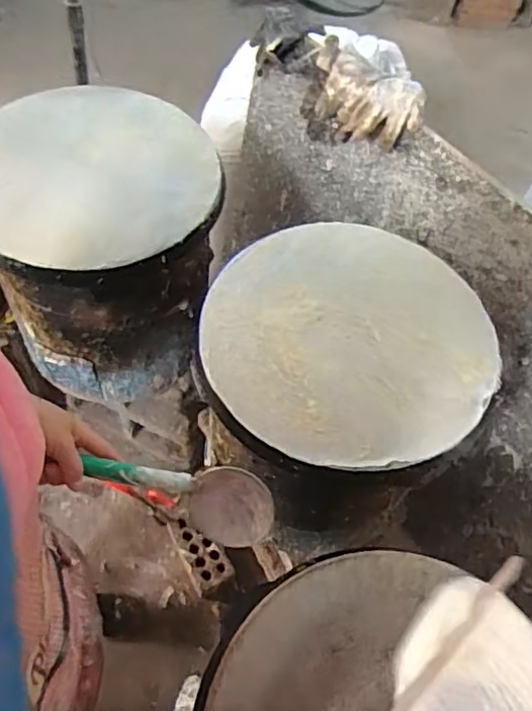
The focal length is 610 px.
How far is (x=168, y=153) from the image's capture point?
3.254 feet

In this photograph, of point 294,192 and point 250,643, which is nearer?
point 250,643

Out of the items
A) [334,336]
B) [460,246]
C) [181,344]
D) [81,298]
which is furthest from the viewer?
[181,344]

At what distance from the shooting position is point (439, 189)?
103.0 cm

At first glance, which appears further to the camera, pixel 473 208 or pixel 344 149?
pixel 344 149

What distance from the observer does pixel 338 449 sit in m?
0.71

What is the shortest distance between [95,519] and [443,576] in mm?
1085

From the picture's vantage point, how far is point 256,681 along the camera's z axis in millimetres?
574

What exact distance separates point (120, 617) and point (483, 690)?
1.00 m

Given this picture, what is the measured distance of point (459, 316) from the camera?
0.84 metres

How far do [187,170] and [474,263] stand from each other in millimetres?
495

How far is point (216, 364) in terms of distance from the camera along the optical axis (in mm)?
781

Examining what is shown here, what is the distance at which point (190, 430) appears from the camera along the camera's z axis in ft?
4.48

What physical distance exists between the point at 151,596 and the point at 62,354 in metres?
0.68

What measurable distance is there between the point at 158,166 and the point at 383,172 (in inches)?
16.02

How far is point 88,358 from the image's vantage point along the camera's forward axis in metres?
1.05

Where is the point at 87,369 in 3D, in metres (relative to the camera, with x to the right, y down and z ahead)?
(-0.316, 0.025, 1.084)

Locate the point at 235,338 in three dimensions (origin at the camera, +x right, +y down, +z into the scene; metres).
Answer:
(-0.040, -0.022, 0.800)

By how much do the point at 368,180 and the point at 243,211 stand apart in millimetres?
433

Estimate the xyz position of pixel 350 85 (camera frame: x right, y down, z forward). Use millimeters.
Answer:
(146, -467, 1075)

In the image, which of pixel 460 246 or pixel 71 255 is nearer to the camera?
pixel 71 255

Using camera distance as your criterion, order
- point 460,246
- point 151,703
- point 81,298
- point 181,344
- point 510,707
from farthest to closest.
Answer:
1. point 151,703
2. point 181,344
3. point 460,246
4. point 81,298
5. point 510,707

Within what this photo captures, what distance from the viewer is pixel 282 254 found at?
0.87m
